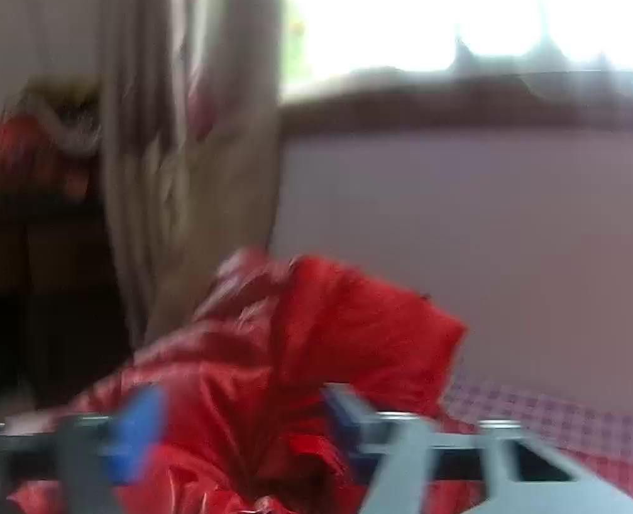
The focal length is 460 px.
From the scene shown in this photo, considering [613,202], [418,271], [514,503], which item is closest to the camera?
[514,503]

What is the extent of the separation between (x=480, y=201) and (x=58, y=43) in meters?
1.349

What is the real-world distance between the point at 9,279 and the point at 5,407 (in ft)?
1.245

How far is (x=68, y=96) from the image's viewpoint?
3.367ft

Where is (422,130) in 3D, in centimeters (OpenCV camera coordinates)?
(14.3, -16.8, 60.9)

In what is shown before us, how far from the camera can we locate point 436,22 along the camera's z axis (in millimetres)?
648

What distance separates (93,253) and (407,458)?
1.006 m

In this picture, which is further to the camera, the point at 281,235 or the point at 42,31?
the point at 42,31

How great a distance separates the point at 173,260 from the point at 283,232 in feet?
0.620

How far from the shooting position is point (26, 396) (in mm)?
1013

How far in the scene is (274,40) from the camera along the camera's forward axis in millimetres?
727

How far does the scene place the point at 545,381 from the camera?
53.9 cm

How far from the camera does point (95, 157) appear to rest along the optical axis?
3.251ft

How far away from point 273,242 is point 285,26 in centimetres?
37.7

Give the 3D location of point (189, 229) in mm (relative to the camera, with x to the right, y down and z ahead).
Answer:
(-202, -45, 743)

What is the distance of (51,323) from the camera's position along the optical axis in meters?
0.921

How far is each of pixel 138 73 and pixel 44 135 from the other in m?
0.378

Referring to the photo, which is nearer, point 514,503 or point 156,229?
point 514,503

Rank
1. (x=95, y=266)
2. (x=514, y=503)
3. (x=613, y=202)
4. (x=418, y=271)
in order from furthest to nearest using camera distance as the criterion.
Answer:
1. (x=95, y=266)
2. (x=418, y=271)
3. (x=613, y=202)
4. (x=514, y=503)

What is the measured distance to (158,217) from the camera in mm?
727

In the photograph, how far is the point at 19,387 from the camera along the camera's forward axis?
3.376ft

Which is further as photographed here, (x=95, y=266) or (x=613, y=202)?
(x=95, y=266)

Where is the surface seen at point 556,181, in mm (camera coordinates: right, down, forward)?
(285, -91, 504)
